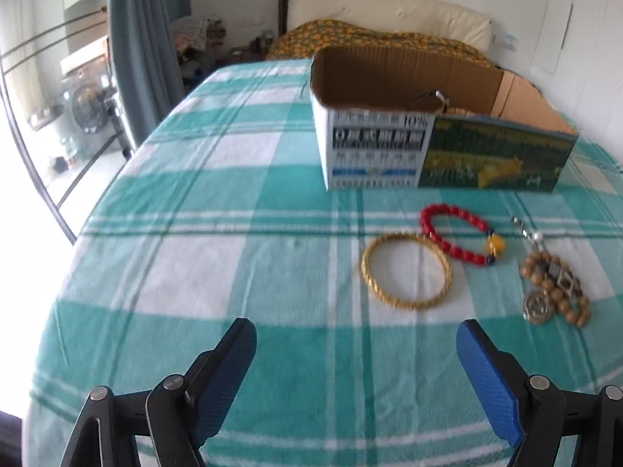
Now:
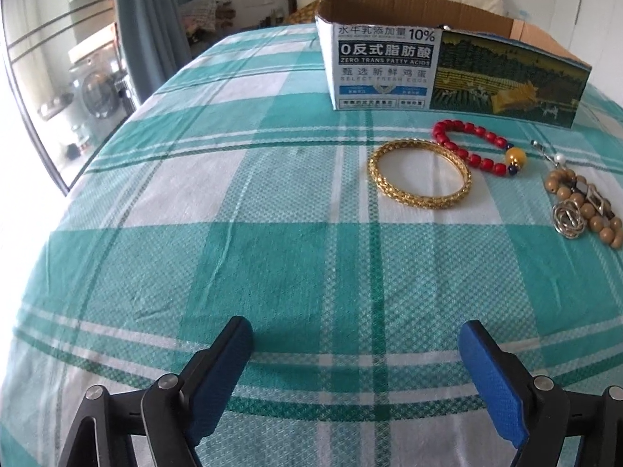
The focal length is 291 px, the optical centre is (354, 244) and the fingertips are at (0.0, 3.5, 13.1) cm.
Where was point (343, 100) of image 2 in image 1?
[336, 181]
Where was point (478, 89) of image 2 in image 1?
[466, 168]
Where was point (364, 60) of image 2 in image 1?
[358, 145]
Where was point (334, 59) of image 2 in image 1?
[328, 144]
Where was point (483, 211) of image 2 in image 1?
[460, 307]
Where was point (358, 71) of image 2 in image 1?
[351, 156]
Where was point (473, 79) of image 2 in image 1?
[461, 159]
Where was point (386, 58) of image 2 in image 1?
[379, 144]
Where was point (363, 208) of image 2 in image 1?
[356, 311]
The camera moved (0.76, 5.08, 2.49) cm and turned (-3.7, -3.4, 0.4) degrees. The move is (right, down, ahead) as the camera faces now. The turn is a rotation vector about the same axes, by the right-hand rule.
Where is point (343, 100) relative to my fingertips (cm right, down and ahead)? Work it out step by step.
Same point in image 1: (336, 181)
Lens distortion: too large to triangulate
Depth ≈ 22.6 cm
Right of the camera ≈ -0.9 cm
Down from the camera ≈ -12.3 cm
From the fingertips = (right, down, depth) − fingertips = (-0.9, -12.3, 22.6) − (0.0, 3.5, 13.1) = (-0.9, -15.8, 9.5) cm
Would closing now pinch that exact spot? no
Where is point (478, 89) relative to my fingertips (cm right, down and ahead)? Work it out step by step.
Same point in image 1: (466, 168)
Lens distortion: too large to triangulate
Depth ≈ 21.8 cm
Right of the camera ≈ 11.2 cm
Down from the camera ≈ -14.0 cm
From the fingertips = (right, down, depth) − fingertips = (11.2, -14.0, 21.8) − (0.0, 3.5, 13.1) = (11.2, -17.5, 8.7) cm
Would closing now pinch that exact spot? no
